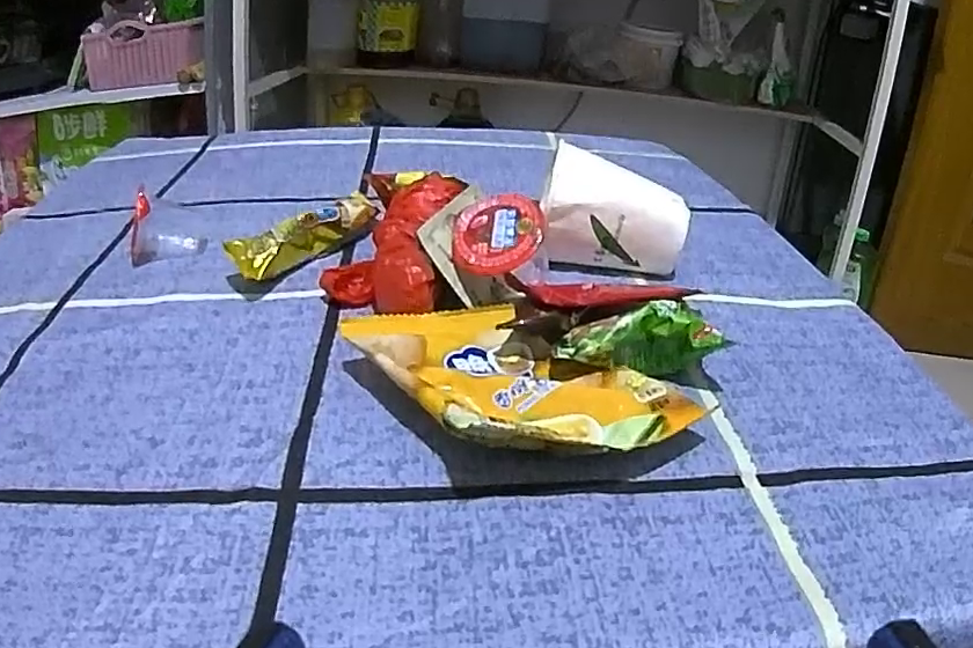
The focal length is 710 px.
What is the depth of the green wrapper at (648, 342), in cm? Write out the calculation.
Real span: about 6.2 cm
Opposite edges: (573, 363), (709, 326)
Span in pixels = sqrt((709 - 573)^2 + (363 - 326)^2) = 141 px
Distance = focal length * real span / span in pixels = 710 * 6.2 / 141 = 31.2 cm
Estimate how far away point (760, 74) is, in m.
1.204
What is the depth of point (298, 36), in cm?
115.9
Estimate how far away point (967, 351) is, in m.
1.334
